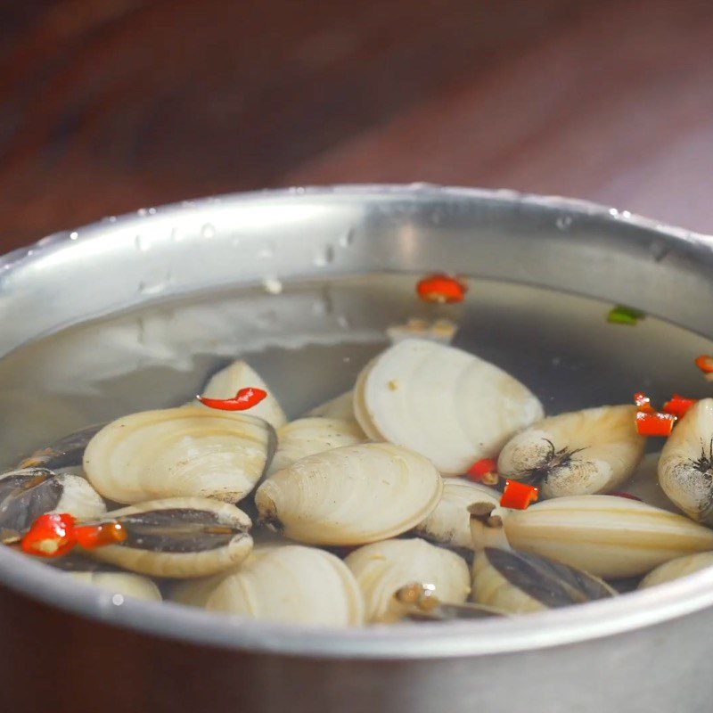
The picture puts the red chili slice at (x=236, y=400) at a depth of 467 millimetres.
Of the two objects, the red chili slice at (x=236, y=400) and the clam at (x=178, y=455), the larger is the clam.
